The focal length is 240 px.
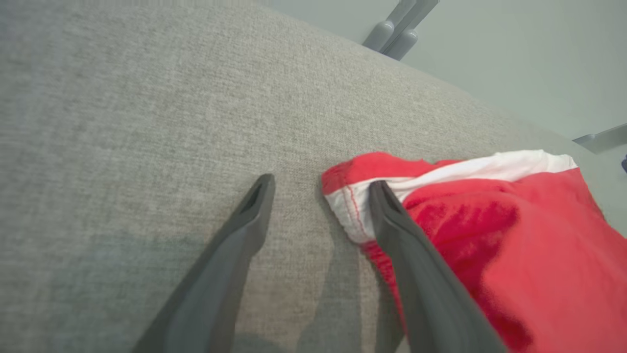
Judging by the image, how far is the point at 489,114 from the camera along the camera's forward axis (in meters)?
0.222

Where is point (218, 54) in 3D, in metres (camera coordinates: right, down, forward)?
(-0.047, -0.057, 0.117)

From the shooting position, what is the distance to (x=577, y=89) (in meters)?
0.603

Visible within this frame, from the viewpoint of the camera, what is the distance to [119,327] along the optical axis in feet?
0.214

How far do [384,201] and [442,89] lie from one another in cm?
16.3

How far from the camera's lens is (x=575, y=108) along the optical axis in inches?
26.52

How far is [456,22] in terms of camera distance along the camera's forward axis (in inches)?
17.79

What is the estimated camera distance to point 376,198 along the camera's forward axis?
0.091 metres

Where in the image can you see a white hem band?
[489,168]

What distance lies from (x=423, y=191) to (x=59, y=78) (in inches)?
6.19

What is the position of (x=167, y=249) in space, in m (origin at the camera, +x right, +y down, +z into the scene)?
(-0.047, 0.026, 0.077)

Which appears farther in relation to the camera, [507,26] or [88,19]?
[507,26]

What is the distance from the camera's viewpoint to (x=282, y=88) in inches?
4.93

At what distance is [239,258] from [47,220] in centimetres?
5.8

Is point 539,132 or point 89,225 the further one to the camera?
point 539,132

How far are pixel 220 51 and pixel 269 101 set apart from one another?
3.6 cm

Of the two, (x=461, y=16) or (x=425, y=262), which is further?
(x=461, y=16)

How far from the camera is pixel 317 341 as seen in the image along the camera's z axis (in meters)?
0.085
